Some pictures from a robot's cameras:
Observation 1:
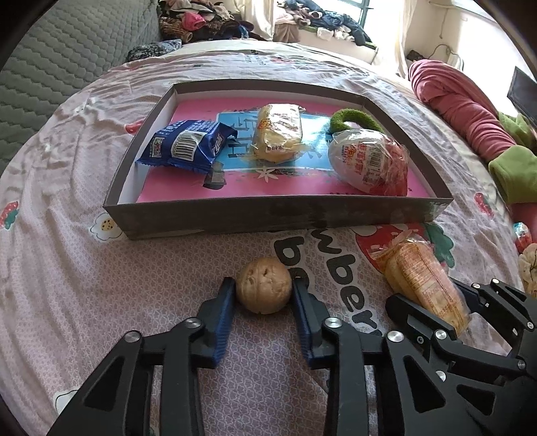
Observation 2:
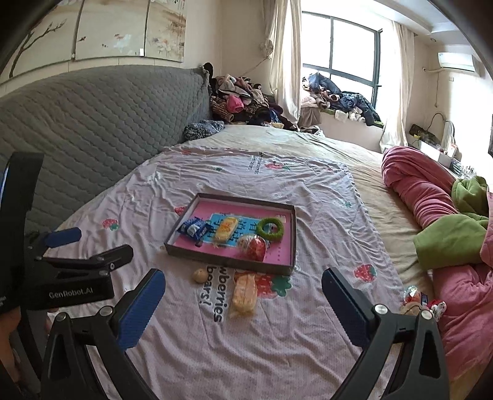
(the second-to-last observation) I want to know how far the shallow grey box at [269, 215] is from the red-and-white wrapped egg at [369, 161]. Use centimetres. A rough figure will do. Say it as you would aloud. Nine centimetres.
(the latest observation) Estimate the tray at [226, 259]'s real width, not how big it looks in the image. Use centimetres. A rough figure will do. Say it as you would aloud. Thirty-two centimetres.
